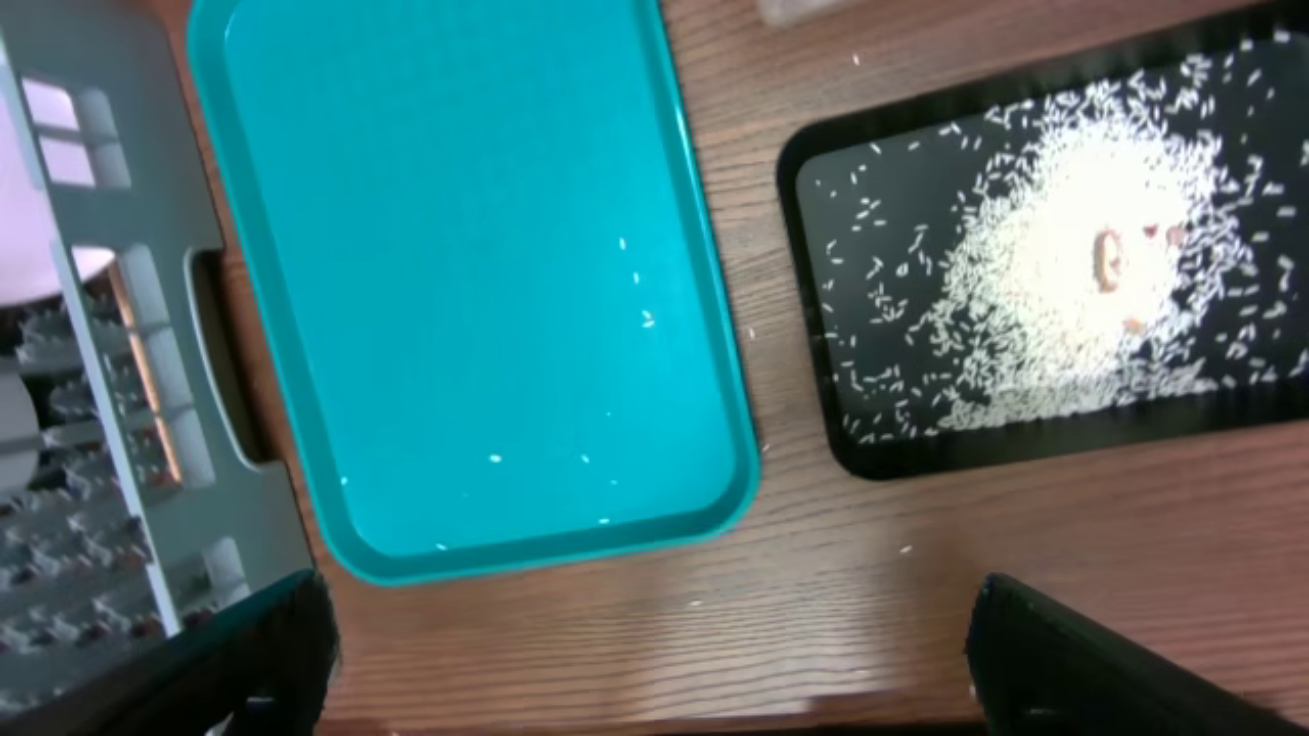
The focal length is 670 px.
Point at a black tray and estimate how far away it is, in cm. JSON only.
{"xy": [843, 140], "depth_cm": 36.2}
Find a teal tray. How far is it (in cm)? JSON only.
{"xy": [453, 146], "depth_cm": 41.1}
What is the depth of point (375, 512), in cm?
46.1
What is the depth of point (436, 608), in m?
0.462
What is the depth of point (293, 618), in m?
0.085
